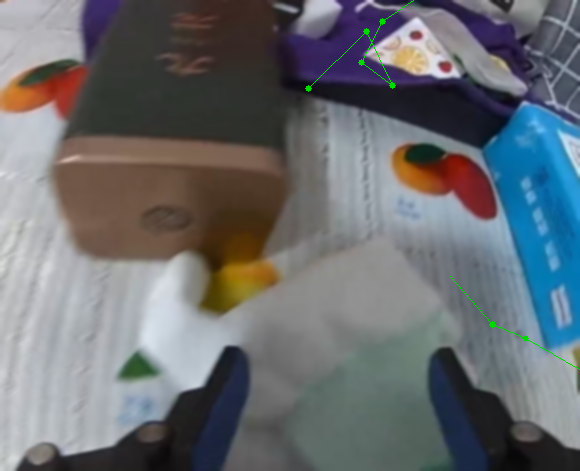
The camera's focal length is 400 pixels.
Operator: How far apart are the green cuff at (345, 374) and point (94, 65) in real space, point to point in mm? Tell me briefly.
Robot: Around 146mm.
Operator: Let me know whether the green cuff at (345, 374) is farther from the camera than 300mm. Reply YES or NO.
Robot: NO
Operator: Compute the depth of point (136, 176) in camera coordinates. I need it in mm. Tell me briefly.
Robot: Around 114mm.
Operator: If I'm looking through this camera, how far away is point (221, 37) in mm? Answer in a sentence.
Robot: The depth is 147mm.
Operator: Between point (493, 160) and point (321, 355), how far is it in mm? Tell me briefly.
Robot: Straight line: 204mm.
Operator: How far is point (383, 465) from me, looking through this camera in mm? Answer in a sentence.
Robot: It's about 121mm away.
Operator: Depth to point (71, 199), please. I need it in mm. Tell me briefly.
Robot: Looks like 117mm.
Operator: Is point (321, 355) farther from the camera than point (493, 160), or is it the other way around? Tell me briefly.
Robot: Point (493, 160), by depth.
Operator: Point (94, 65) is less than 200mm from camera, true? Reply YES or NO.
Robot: YES
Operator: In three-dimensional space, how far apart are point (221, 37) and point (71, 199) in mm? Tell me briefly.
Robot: 86mm
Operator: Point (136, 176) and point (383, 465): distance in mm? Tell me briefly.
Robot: Best guess: 128mm.
